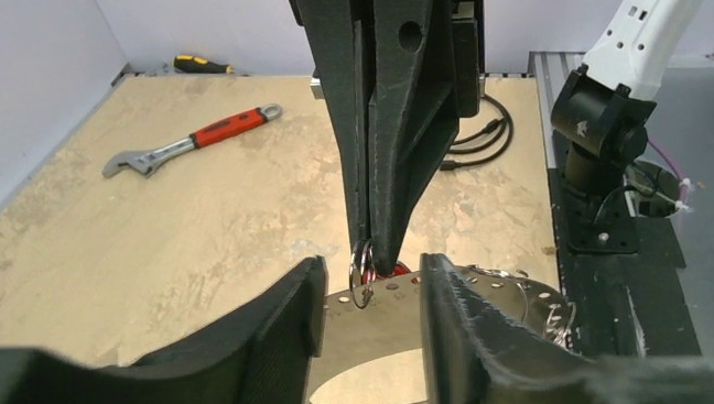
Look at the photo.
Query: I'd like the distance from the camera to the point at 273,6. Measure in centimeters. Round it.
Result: It's about 77cm away.
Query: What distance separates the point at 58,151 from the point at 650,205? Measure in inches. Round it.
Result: I get 32in.
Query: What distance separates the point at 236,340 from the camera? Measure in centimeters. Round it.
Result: Around 8cm.
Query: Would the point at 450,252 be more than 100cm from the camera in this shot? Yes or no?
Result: No.
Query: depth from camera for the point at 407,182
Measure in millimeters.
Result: 175mm, roughly.
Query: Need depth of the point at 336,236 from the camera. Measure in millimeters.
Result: Depth: 549mm.
